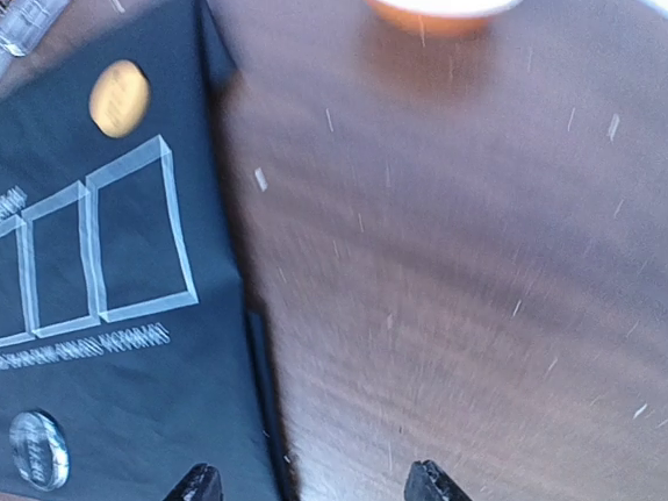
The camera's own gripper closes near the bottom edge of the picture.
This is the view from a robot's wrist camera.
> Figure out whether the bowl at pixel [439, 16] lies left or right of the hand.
right
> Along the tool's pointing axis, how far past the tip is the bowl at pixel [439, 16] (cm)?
14.5
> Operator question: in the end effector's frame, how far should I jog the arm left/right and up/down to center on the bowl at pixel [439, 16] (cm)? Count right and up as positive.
6.8, 14.3
